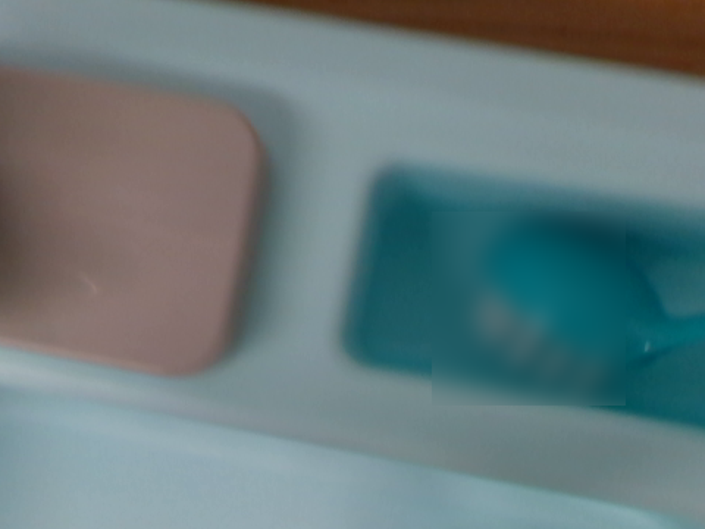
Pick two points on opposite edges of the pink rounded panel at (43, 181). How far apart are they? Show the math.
Real size ≈ 4.7 cm
Edge pixels: (15, 344), (62, 75)
Size in the image = √((62 - 15)² + (344 - 75)²) = 273 px
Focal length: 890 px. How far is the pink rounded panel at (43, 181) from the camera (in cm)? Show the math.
Depth = focal length × real size / size in the image = 890 × 4.7 / 273 = 15.3 cm
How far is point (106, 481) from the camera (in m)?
0.235
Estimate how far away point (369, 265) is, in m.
0.184
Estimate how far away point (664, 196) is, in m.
0.167
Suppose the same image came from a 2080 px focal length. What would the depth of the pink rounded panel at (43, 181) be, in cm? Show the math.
Depth = focal length × real size / size in the image = 2080 × 4.7 / 273 = 35.8 cm
